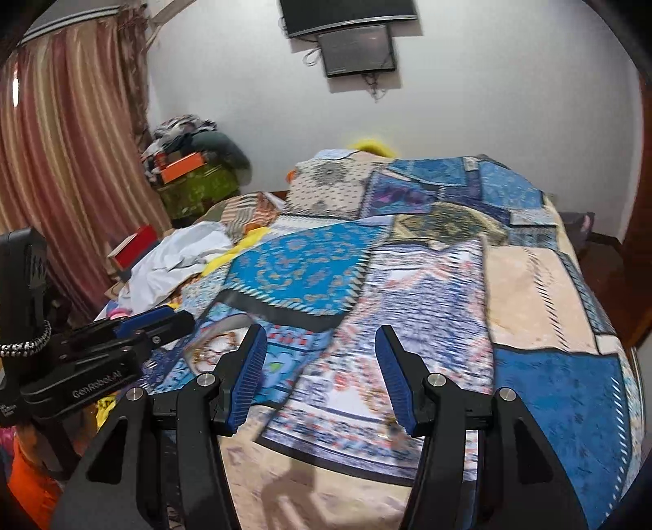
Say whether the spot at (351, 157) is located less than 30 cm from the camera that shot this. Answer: nope
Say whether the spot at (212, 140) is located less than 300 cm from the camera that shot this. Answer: yep
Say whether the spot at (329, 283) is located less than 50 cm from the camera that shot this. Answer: yep
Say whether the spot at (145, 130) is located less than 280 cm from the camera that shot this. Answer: yep
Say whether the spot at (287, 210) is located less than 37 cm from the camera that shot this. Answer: nope
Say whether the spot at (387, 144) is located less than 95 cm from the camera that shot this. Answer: nope
